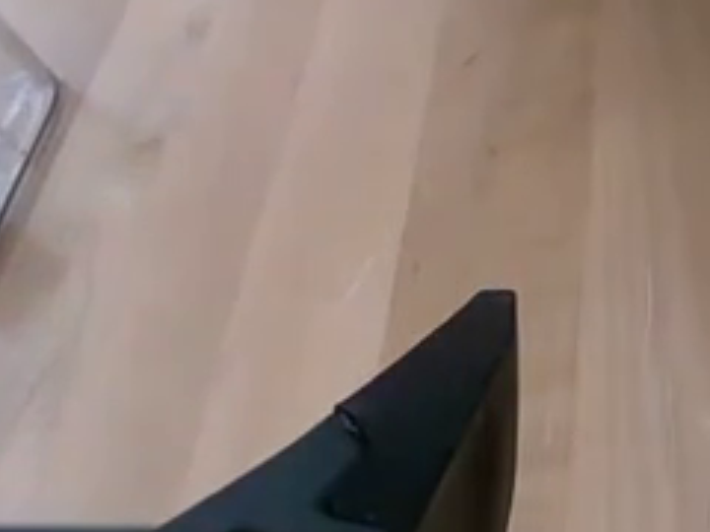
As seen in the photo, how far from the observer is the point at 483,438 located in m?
0.080

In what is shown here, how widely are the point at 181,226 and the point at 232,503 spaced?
8.85 inches

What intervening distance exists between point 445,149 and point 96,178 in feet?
0.421

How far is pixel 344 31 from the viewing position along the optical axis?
0.295 metres

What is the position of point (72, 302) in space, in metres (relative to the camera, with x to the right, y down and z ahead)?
(-0.077, 0.010, 0.293)

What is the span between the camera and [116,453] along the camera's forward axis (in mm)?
250

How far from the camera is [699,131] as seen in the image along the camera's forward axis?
0.204m

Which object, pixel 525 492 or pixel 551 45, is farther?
pixel 551 45

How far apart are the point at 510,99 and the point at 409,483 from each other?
0.189 meters

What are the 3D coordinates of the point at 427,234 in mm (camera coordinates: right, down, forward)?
(18, -7, 232)

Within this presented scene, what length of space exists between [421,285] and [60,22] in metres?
0.234

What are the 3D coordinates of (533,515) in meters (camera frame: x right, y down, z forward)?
(0.034, 0.047, 0.180)

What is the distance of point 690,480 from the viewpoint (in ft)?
0.546

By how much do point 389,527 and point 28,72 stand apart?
332 millimetres

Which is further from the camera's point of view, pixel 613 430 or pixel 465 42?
pixel 465 42

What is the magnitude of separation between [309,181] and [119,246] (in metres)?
0.064

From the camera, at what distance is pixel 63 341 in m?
0.286

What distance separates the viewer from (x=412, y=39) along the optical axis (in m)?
0.276

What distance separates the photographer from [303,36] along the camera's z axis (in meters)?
0.306

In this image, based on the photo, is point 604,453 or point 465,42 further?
point 465,42

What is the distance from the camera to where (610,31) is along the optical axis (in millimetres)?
235
